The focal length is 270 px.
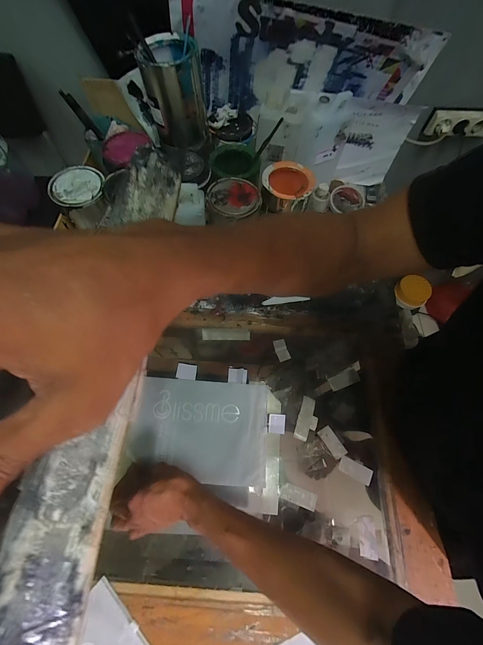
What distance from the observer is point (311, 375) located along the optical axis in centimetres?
53.9

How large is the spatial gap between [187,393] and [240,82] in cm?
65.5

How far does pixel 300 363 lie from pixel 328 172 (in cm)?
53.2

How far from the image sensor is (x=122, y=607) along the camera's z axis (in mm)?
385

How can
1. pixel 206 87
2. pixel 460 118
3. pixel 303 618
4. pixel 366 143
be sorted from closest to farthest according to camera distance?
pixel 303 618 → pixel 206 87 → pixel 366 143 → pixel 460 118

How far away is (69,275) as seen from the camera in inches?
4.12

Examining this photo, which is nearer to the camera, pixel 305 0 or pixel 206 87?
pixel 305 0

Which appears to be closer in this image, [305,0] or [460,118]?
[305,0]

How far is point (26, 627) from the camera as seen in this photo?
4.00 inches

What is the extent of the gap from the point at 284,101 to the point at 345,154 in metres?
0.225

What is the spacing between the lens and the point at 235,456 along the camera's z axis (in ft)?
1.549

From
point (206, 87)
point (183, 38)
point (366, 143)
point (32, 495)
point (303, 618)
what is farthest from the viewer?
point (366, 143)

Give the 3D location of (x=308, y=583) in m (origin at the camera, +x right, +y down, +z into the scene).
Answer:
(0.070, 0.273, 0.280)

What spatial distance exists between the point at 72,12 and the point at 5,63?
213 millimetres

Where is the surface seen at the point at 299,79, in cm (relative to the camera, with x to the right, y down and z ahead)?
(12.1, -50.8, 56.0)

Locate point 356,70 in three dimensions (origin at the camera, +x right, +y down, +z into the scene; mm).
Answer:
(223, -485, 518)

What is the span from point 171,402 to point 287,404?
22.0cm

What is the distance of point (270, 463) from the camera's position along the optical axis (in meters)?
0.469

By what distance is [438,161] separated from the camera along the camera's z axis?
0.792 metres

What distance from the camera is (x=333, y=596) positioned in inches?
10.56

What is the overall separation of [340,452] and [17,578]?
47.7cm

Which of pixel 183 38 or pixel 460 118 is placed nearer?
pixel 183 38

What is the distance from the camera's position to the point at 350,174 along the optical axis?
0.731 meters
